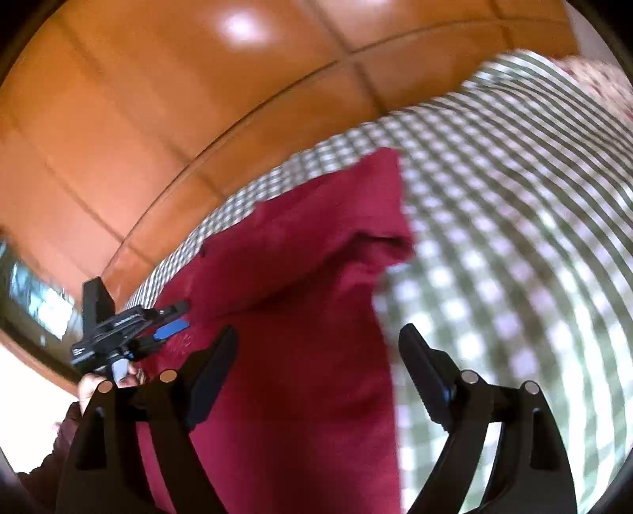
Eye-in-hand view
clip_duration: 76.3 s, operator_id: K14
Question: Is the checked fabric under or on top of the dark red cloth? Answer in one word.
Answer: Under

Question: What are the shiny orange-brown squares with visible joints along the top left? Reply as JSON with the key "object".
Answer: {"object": "tiles"}

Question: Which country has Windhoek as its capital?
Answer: Namibia

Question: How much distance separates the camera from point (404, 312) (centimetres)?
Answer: It's 16.4 centimeters away.

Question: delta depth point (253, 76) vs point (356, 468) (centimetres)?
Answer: Just about 22.1 centimeters.

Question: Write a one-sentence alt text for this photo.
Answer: A dark red cloth lies across a green and white checked surface, with black gripper jaws in front and shiny orange-brown tiles behind.

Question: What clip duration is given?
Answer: The clip duration is 76.3 s.

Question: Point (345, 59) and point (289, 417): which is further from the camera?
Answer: Point (345, 59), by depth.

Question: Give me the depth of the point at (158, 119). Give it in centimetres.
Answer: Close to 35.6 centimeters.

